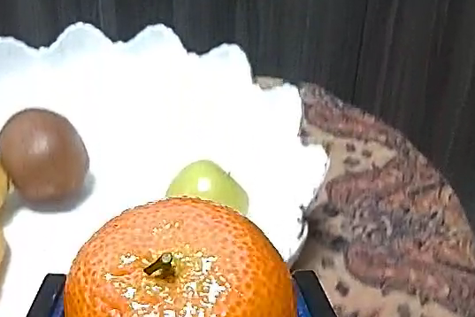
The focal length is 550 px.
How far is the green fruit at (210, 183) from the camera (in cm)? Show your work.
True size: about 3.8 cm
Endpoints: (176, 176), (244, 191)
Apparent size = sqrt((244 - 176)^2 + (191 - 176)^2) = 70 px
Depth = focal length * true size / apparent size = 550 * 3.8 / 70 = 29.9 cm
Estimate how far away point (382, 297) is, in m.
0.284
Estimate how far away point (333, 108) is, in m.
0.437
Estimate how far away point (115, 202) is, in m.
0.350
